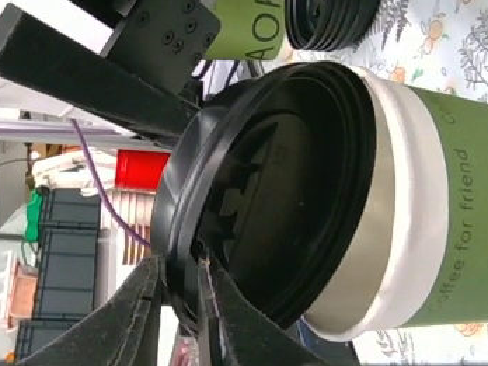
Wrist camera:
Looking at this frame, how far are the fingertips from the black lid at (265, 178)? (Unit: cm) The black lid at (265, 178) is located 3.5 centimeters from the end effector's fingertips.
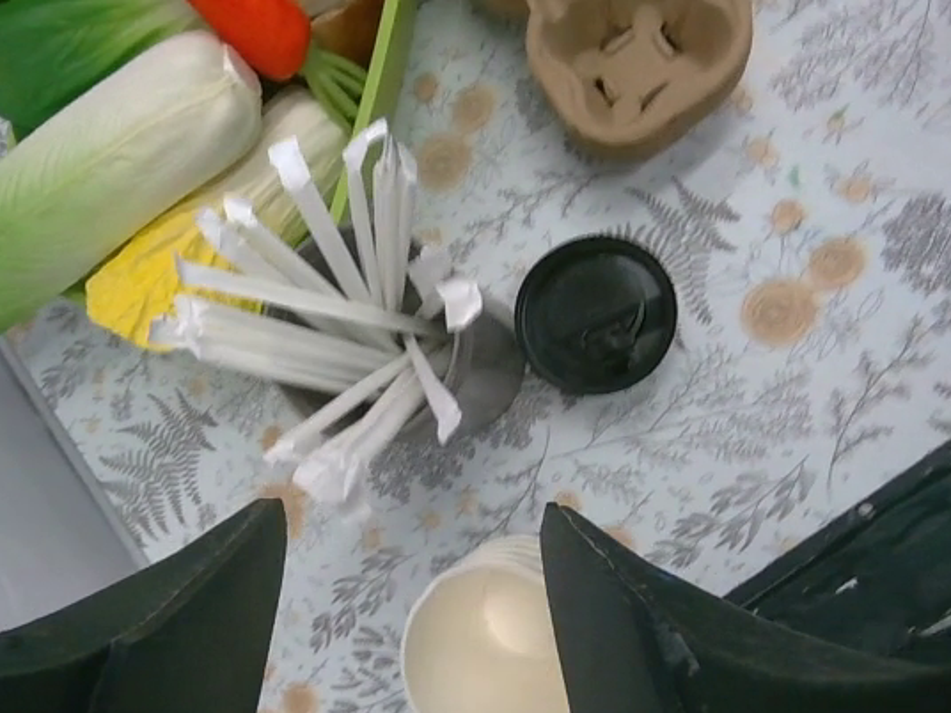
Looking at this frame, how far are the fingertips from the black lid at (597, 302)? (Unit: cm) The black lid at (597, 302) is located 29.4 centimeters from the end effector's fingertips.
